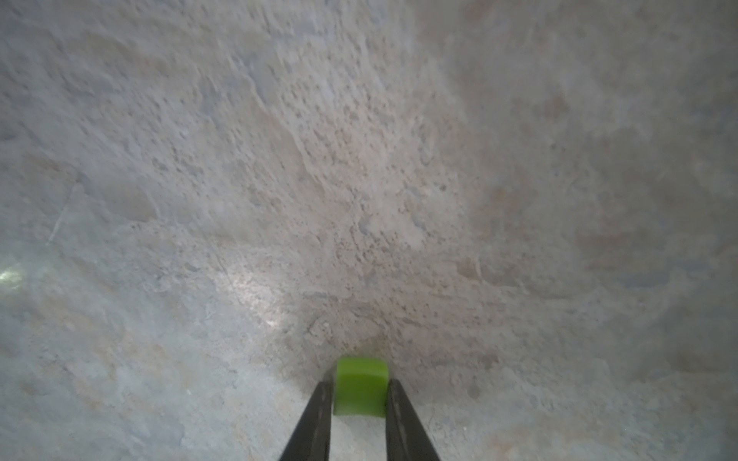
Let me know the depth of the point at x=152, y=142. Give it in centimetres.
Roughly 7.8 centimetres.
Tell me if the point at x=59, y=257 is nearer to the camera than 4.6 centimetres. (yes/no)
No.
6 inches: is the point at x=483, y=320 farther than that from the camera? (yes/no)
No.
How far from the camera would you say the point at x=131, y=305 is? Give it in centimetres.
The camera is 9.0 centimetres from the point at x=131, y=305.
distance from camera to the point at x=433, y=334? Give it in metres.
The camera is 0.093 metres from the point at x=433, y=334.
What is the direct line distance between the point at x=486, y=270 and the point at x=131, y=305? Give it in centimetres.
Somewhere around 12.3 centimetres.
